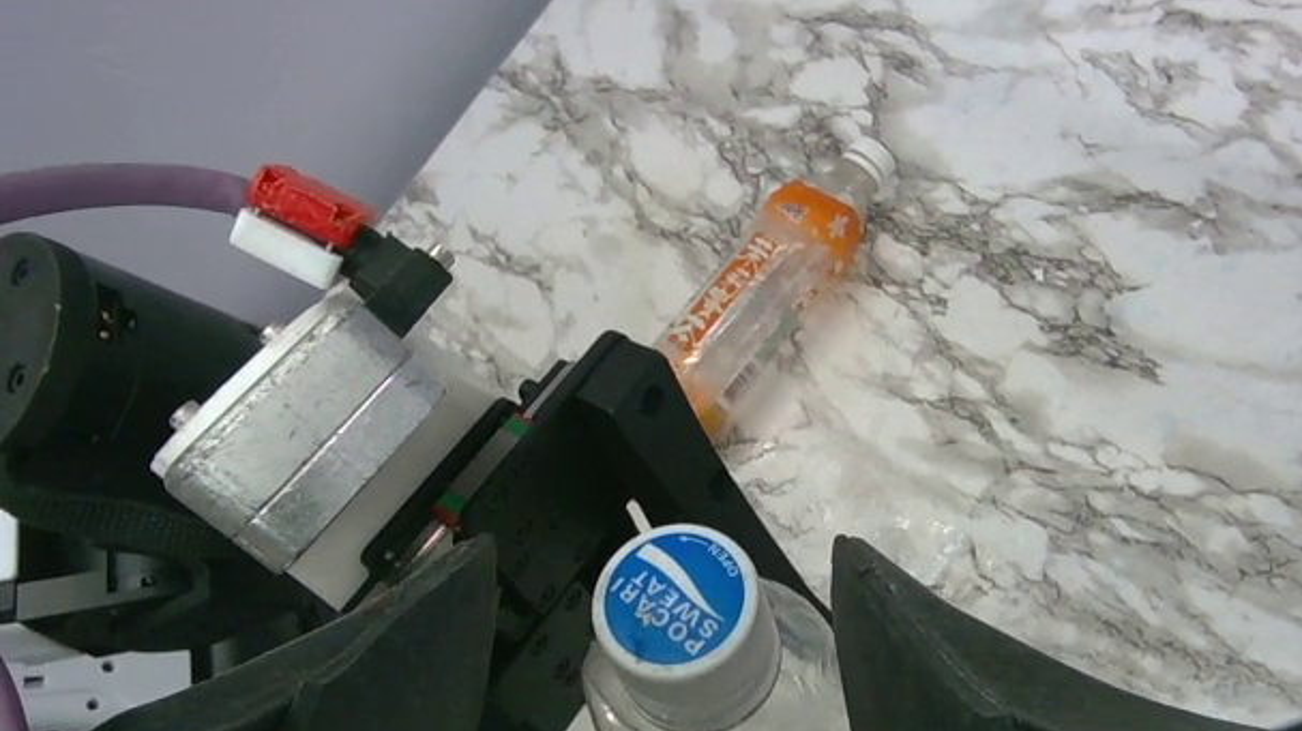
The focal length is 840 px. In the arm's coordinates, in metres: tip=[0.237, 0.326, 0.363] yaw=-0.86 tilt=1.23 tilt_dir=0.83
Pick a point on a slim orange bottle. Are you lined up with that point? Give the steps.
Slim orange bottle: at (751, 303)
Where the gripper would land if it went straight down: (660, 559)
Gap right in the image ~ -0.055 m, ignoring height (the point only appears right of the landing spot because of the viewpoint)
Gap up in the image ~ 0.211 m
Image right, in the arm's axes = (cos(yaw), sin(yaw)) = (cos(-0.86), sin(-0.86)) = (0.652, -0.758)
Image up, in the arm's axes = (-sin(yaw), cos(yaw)) = (0.758, 0.652)
Move = gap right * image right + gap up * image up = -0.055 * (0.652, -0.758) + 0.211 * (0.758, 0.652) = (0.124, 0.179) m
New position = tip + move = (0.237, 0.326) + (0.124, 0.179) = (0.361, 0.505) m
Length of the move = sqrt(0.124**2 + 0.179**2) = 0.218 m
Lined up (within 0.02 m)? 0.218 >= 0.02, so no
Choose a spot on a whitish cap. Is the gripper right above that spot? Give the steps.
Whitish cap: at (867, 159)
Where the gripper would land if it went straight down: (660, 559)
Gap right in the image ~ 0.018 m
Gap up in the image ~ 0.297 m
Image right, in the arm's axes = (cos(yaw), sin(yaw)) = (cos(-0.86), sin(-0.86)) = (0.652, -0.758)
Image up, in the arm's axes = (-sin(yaw), cos(yaw)) = (0.758, 0.652)
Move = gap right * image right + gap up * image up = 0.018 * (0.652, -0.758) + 0.297 * (0.758, 0.652) = (0.237, 0.180) m
New position = tip + move = (0.237, 0.326) + (0.237, 0.180) = (0.474, 0.506) m
Length of the move = sqrt(0.237**2 + 0.180**2) = 0.298 m
Lined up (within 0.02 m)? 0.298 >= 0.02, so no
